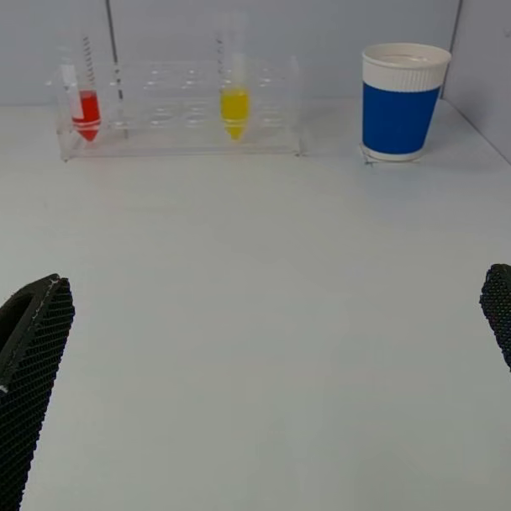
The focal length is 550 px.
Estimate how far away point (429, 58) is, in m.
0.50
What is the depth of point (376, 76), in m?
0.48
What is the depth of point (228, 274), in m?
0.38
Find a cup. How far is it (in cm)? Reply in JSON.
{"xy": [404, 65], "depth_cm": 46.0}
